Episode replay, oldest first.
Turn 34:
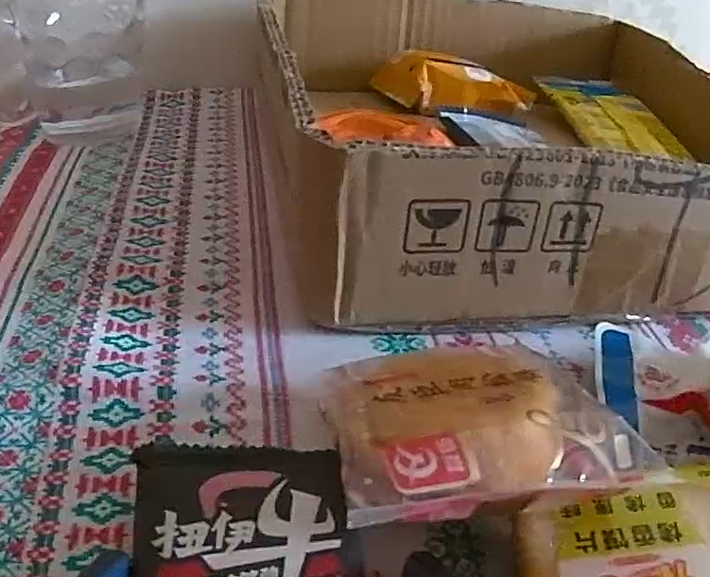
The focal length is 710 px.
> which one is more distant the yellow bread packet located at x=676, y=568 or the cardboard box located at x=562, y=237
cardboard box
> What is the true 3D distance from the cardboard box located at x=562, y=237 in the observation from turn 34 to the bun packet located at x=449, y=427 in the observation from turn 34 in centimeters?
10.4
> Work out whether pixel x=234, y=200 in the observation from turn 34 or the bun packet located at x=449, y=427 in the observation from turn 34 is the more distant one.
pixel x=234, y=200 in the observation from turn 34
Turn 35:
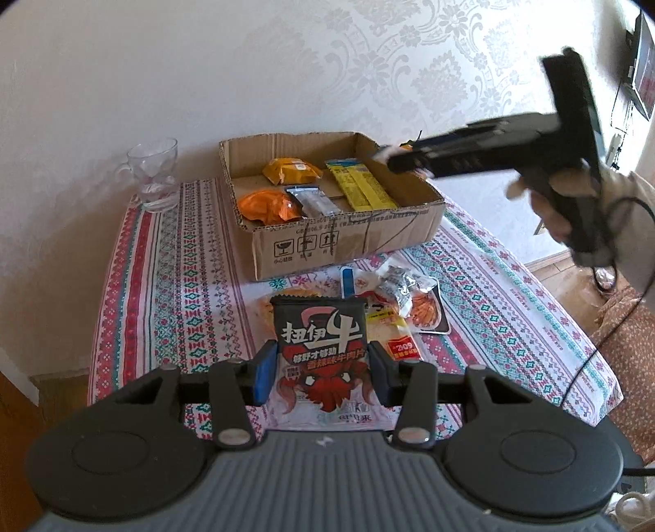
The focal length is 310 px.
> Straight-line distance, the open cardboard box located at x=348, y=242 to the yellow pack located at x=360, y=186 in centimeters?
15.1
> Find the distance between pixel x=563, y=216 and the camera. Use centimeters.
18.4
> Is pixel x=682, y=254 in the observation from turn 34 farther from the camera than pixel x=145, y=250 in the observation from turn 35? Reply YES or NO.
NO
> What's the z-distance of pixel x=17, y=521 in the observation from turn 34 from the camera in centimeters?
16.3
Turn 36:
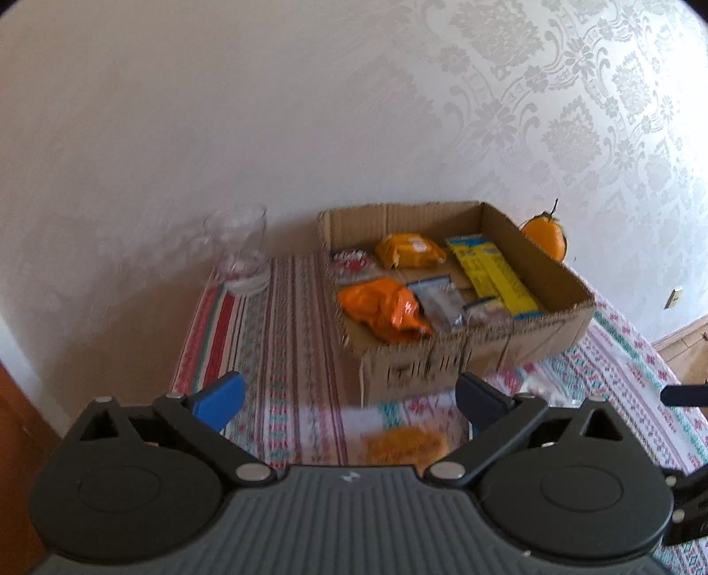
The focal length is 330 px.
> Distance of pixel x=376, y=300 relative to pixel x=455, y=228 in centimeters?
20.4
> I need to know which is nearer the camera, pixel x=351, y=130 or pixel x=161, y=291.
pixel x=351, y=130
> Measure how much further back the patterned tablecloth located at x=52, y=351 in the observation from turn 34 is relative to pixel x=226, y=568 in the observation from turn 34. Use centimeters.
9.5
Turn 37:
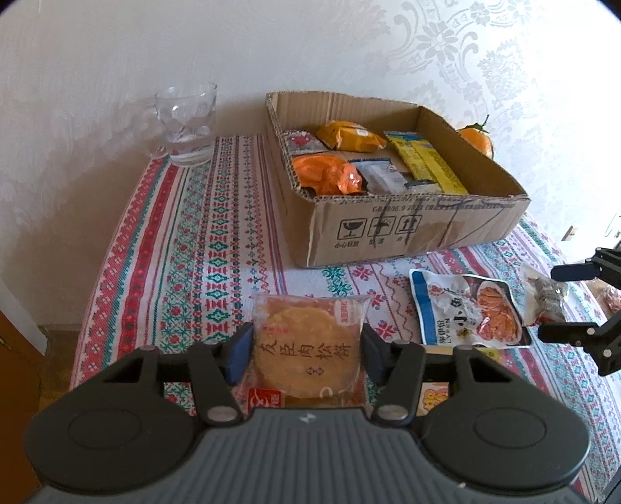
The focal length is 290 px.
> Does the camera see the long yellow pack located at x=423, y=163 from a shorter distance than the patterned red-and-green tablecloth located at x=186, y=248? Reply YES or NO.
NO
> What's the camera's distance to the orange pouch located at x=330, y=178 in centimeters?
26.9
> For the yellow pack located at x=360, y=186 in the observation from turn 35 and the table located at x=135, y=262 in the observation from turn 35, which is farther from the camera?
yellow pack
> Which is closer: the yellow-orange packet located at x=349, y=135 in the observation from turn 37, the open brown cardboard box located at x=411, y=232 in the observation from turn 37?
open brown cardboard box
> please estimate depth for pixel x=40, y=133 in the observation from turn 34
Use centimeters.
39.2
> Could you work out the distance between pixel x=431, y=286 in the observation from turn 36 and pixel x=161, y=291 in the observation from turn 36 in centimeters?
40.4
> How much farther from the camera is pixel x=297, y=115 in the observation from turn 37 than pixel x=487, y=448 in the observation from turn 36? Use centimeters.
30.1
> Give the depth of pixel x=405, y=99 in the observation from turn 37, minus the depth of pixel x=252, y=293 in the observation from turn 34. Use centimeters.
14.1
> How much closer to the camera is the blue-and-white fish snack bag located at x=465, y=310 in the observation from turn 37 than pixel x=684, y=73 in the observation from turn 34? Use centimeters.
18.4
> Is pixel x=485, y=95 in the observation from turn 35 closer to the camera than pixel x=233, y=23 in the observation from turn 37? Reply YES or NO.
NO
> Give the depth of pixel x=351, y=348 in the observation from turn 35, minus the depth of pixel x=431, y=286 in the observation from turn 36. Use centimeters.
-22.5
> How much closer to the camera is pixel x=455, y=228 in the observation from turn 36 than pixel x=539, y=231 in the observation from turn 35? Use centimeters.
65.7
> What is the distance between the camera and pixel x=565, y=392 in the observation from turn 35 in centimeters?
23.6
